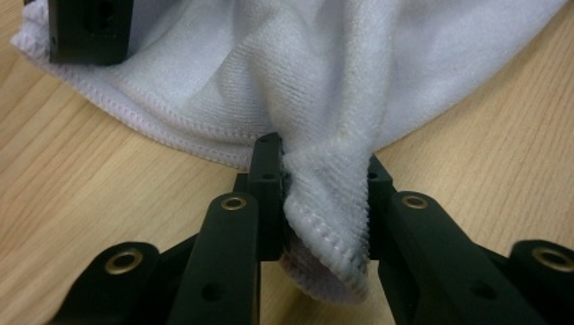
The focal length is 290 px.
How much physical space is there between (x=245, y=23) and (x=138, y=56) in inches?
1.74

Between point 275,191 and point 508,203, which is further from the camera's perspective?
point 508,203

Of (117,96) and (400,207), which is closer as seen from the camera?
(400,207)

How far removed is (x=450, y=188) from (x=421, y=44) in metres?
0.059

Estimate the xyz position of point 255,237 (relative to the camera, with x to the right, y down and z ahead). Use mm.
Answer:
(-7, 16, 62)

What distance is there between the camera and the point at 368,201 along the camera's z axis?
0.266 ft

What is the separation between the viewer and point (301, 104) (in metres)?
0.090

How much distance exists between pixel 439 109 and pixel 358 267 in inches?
2.80

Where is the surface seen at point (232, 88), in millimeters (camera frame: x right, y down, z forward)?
(-19, -26, 102)

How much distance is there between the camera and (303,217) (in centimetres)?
7.7

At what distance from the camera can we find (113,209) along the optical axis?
110 mm

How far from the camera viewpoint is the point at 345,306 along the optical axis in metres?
0.088

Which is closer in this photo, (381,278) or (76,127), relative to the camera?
(381,278)

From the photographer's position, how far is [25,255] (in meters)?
0.104

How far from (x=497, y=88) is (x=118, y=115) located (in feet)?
0.517

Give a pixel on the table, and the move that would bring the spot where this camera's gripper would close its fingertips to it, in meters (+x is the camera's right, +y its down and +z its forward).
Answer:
(102,188), offset (-0.081, 0.008, 0.001)

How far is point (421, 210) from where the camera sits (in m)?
0.070

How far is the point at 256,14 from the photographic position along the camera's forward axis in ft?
0.363
